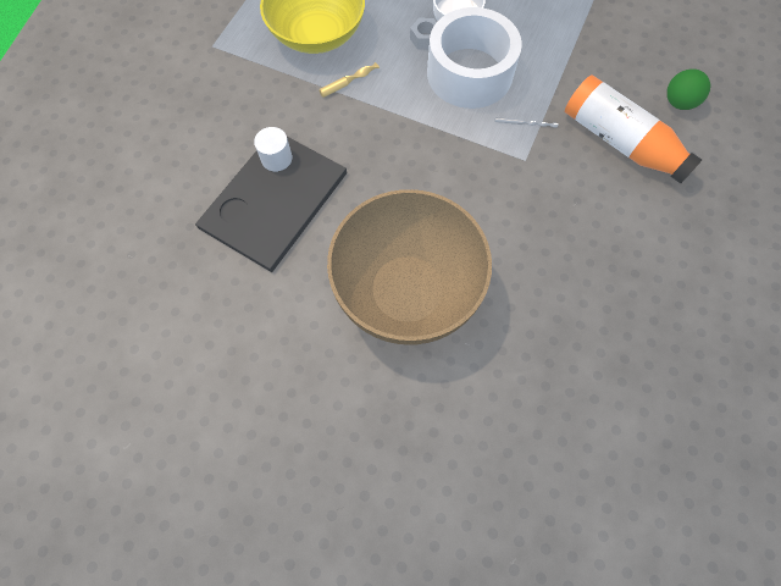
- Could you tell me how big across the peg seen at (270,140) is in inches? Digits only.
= 1.3
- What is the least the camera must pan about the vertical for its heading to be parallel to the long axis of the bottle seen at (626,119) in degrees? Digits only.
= 45
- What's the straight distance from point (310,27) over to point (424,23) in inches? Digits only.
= 5.4
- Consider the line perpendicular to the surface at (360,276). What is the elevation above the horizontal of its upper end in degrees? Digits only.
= 44
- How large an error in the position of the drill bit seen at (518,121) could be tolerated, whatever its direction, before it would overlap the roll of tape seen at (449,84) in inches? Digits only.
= 0.8
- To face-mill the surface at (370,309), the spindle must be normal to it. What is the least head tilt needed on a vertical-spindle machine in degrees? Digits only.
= 44
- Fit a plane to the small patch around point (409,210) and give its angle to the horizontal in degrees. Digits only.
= 73
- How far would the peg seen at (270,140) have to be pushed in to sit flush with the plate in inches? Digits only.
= 1.2
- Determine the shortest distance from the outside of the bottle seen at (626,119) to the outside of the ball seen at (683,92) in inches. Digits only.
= 1.8
